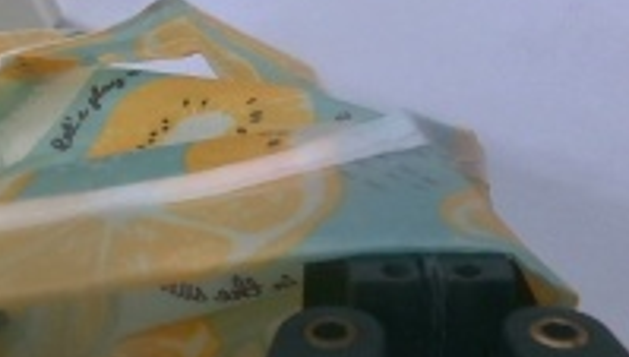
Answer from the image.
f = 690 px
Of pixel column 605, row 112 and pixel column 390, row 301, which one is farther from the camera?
Pixel column 605, row 112.
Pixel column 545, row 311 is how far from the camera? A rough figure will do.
Approx. 8 cm.
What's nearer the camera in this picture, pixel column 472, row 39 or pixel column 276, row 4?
Pixel column 472, row 39.
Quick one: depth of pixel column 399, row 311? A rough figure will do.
Approx. 8 cm.
